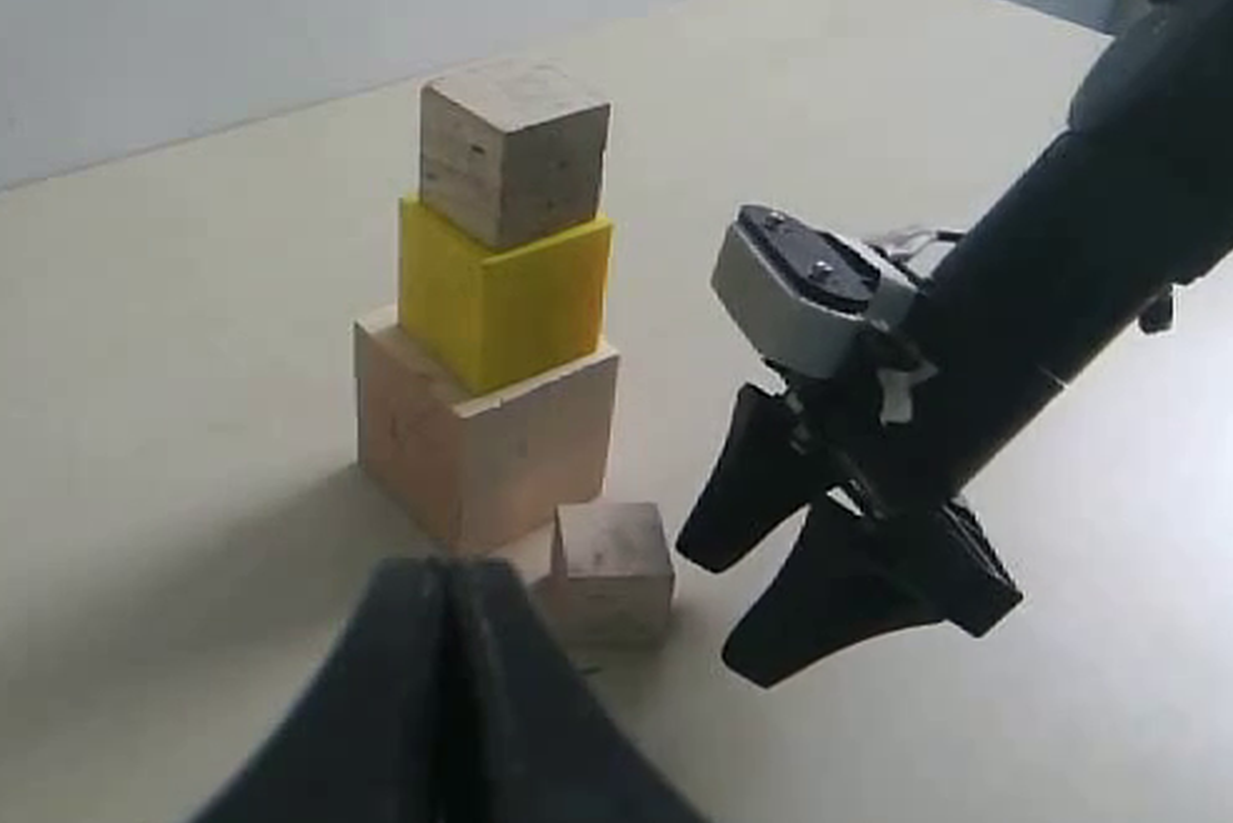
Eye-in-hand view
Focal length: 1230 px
Question: What's the small cube at column 511, row 128's width?
[A] 1.8 inches [B] 2.6 inches
Answer: B

Question: Depth estimate for the small cube at column 511, row 128, please.
[A] 16.6 inches [B] 34.0 inches
Answer: A

